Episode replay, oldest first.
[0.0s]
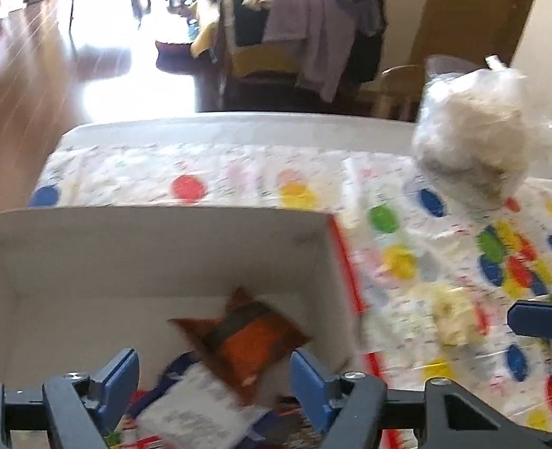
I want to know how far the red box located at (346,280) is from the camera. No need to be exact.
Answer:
Depth: 10 inches.
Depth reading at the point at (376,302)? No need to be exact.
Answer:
It's about 15 inches away.
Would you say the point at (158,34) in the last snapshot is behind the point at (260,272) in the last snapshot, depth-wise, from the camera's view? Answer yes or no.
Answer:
yes
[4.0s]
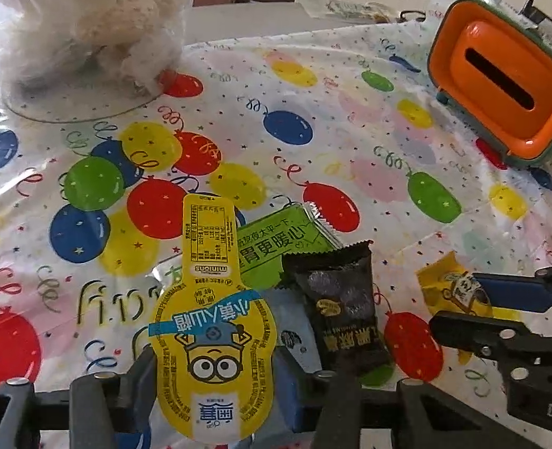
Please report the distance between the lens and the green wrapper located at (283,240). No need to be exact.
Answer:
It's roughly 9 inches from the lens.
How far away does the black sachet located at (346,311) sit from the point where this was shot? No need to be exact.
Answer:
Its depth is about 8 inches.
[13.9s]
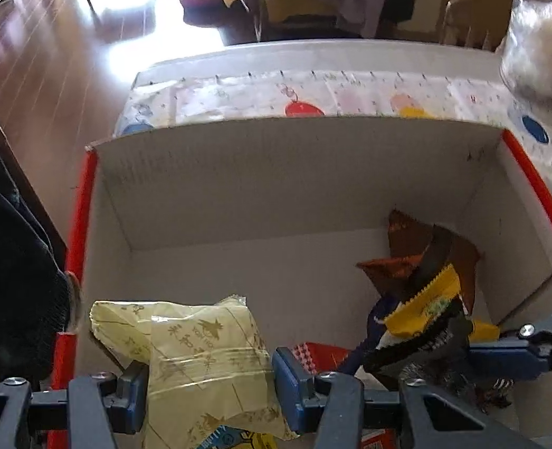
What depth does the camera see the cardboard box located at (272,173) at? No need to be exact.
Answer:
That's 10 inches.
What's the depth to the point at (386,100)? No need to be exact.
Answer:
Its depth is about 17 inches.
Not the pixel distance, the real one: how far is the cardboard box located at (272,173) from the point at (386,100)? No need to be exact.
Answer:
Around 10 inches.
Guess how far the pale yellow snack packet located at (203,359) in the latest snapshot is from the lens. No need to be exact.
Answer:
It's about 4 inches away.
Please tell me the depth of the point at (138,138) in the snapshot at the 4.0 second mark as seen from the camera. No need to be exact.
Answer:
It's about 11 inches away.
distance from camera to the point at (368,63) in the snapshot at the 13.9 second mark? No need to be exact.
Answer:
I'd estimate 19 inches.
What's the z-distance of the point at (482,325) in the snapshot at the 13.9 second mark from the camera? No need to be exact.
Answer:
The camera is 7 inches from the point at (482,325) in the snapshot at the 13.9 second mark.
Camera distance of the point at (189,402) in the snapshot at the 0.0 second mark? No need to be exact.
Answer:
Its depth is about 9 inches.
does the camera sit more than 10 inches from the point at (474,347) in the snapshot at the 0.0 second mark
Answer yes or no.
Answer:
yes
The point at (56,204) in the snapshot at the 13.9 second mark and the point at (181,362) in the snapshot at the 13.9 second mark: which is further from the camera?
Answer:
It would be the point at (56,204) in the snapshot at the 13.9 second mark.
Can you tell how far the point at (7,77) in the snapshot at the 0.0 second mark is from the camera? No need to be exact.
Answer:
82 inches from the camera.
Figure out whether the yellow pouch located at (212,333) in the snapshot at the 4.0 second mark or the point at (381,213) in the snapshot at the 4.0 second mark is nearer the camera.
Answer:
The yellow pouch located at (212,333) in the snapshot at the 4.0 second mark.
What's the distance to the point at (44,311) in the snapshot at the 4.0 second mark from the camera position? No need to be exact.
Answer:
Roughly 7 inches from the viewpoint.
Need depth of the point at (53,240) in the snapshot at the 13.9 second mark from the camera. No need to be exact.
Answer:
I'd say 21 inches.
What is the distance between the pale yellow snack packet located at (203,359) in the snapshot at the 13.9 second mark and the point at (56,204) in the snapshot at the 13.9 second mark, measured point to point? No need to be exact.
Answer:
Roughly 55 inches.
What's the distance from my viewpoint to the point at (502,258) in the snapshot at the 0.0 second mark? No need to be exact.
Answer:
About 18 inches.
